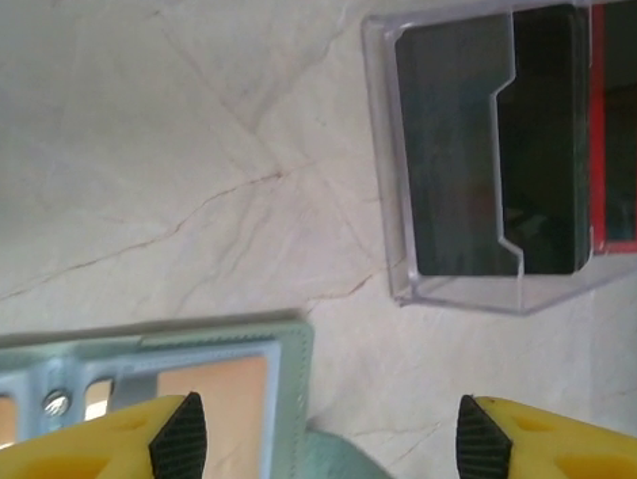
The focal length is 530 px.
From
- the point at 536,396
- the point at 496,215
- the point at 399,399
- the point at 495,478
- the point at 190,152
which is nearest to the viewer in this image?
the point at 495,478

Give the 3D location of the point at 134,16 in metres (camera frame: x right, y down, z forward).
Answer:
(-0.048, -0.058, 0.137)

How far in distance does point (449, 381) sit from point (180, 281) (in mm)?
135

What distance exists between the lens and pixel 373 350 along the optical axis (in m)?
0.206

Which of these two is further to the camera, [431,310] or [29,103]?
[431,310]

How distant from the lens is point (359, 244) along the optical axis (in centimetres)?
19.3

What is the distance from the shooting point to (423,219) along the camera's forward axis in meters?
0.194

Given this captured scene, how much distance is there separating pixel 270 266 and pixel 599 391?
0.825ft

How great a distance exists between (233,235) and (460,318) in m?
0.117

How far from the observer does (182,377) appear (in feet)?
0.511

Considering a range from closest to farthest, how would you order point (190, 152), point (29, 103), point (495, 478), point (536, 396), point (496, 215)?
point (495, 478), point (29, 103), point (190, 152), point (496, 215), point (536, 396)

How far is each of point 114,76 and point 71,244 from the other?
0.147 feet

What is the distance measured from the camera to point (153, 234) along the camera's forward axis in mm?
150

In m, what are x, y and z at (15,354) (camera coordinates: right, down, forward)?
(-0.076, 0.029, 0.134)

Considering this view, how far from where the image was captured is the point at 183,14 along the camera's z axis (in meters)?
0.144

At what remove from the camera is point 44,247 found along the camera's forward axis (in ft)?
0.441

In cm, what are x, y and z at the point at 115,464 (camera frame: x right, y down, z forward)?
(-2.5, 2.8, 6.7)

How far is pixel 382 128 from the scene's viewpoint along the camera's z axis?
190 mm

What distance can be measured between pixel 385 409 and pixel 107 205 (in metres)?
0.135

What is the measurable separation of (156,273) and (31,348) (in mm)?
36

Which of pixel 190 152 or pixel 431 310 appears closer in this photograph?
pixel 190 152

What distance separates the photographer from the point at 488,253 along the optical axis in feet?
0.601

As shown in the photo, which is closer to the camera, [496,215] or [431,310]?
[496,215]
